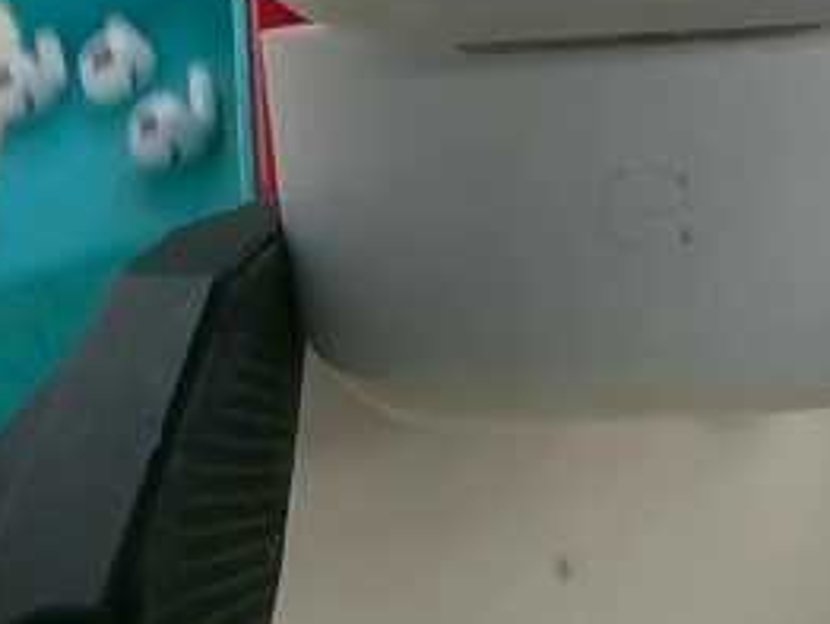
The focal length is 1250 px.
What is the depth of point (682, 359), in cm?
8.5
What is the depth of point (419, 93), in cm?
8.4
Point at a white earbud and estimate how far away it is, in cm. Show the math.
Pixel: (115, 61)
Edges: (86, 91), (142, 35)
Span in pixels = sqrt((142 - 86)^2 + (91 - 35)^2) = 79 px
Real span ≈ 2.0 cm
Depth = focal length * real span / span in pixels = 1250 * 2.0 / 79 = 31.6 cm
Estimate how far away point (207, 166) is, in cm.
28.7
